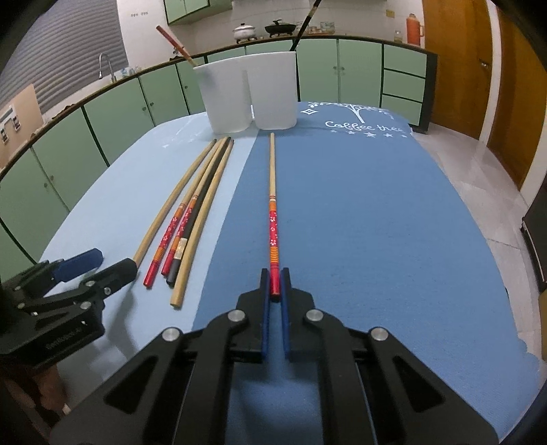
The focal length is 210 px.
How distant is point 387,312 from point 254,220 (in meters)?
0.121

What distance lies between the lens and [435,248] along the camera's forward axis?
0.129 m

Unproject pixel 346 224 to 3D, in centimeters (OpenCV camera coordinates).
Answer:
(5.6, 0.0, 15.7)

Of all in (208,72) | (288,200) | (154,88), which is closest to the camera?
(288,200)

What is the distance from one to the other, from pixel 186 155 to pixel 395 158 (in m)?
0.283

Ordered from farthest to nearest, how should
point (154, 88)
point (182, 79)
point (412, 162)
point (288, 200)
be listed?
1. point (182, 79)
2. point (154, 88)
3. point (412, 162)
4. point (288, 200)

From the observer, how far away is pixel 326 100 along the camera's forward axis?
5.149 ft

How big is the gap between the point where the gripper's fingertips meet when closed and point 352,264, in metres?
0.052

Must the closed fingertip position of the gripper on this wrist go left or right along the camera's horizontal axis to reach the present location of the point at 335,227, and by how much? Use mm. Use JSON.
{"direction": "right", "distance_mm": 46}

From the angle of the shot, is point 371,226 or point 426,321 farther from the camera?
point 371,226

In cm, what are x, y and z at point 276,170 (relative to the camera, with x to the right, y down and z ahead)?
(0.3, -5.6, 21.7)

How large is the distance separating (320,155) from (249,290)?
17.3 cm

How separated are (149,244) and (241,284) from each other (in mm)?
98

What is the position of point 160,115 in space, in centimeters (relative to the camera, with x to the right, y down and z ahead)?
(-91.6, -87.6, 134.1)

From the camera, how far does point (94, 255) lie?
146 mm

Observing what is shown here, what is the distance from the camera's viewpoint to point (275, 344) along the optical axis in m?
0.102

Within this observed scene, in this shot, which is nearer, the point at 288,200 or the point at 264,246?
the point at 264,246

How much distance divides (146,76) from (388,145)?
5.653 feet

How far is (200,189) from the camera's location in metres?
0.204

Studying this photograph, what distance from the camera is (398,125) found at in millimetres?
290

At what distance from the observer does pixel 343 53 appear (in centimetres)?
118.7

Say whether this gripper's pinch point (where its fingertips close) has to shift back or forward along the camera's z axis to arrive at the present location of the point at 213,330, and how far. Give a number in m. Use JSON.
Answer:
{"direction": "back", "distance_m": 0.065}

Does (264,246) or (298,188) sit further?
(298,188)

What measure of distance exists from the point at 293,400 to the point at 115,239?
0.705ft

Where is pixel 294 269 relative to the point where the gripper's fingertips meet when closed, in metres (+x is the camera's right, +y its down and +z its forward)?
(0.012, -0.007, 0.006)

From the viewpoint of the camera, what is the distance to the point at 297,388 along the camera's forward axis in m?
0.084

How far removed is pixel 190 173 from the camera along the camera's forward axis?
23.2 centimetres
